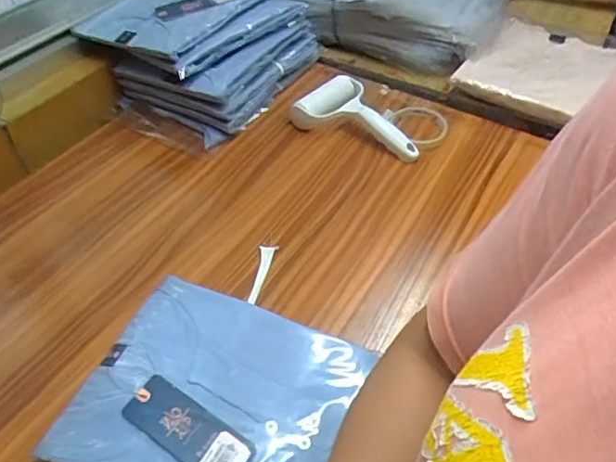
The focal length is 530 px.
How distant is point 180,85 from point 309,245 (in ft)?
0.990

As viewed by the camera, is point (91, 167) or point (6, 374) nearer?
point (6, 374)

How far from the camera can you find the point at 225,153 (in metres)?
0.749

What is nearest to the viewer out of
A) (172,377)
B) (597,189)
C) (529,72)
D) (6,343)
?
(597,189)

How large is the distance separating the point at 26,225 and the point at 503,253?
584 mm

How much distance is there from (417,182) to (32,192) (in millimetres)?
515

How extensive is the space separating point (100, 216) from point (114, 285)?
0.385 feet

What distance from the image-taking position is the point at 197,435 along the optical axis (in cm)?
45.2

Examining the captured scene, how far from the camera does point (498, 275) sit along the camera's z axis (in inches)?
11.07

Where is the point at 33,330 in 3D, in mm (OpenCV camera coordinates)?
(-296, 108, 560)

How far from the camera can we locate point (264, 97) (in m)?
0.805

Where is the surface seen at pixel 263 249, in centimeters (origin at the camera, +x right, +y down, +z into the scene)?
(-5.3, 2.2, 63.2)

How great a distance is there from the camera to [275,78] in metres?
0.822

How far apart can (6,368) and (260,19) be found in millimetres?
564

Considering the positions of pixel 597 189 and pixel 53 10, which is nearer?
pixel 597 189

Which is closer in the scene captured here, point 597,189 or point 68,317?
point 597,189

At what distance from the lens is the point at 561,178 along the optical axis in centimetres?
23.8

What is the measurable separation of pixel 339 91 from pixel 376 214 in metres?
0.229

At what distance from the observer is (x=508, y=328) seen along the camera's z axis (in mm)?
205

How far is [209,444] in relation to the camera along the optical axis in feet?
1.471

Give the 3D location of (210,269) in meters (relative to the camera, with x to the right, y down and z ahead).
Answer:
(-0.114, 0.045, 0.611)

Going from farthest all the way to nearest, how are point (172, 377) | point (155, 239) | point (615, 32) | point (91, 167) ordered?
point (615, 32) > point (91, 167) > point (155, 239) > point (172, 377)

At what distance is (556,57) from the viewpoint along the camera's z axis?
2.913ft
